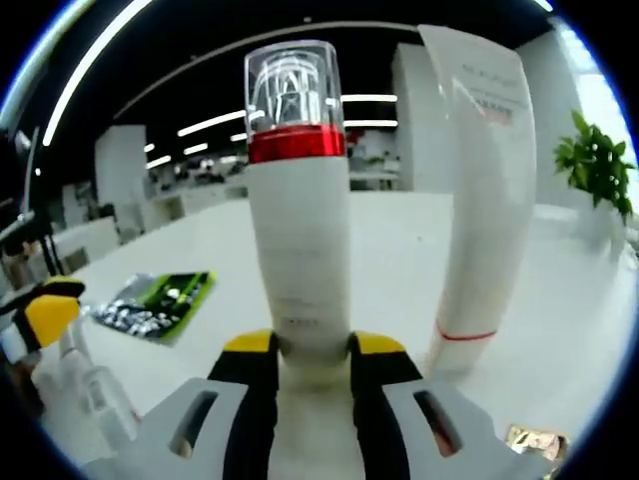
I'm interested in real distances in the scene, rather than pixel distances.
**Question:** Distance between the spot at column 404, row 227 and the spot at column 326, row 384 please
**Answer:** 32.8 centimeters

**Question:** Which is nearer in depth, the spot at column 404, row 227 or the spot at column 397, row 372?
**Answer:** the spot at column 397, row 372

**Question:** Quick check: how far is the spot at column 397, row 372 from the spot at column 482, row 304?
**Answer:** 5.0 centimeters

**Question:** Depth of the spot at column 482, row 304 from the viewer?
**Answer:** 7.2 centimeters

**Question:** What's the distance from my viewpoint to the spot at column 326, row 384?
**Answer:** 10.3 centimeters

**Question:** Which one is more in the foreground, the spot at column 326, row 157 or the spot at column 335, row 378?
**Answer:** the spot at column 326, row 157

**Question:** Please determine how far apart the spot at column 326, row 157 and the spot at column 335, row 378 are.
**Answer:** 11.6 centimeters

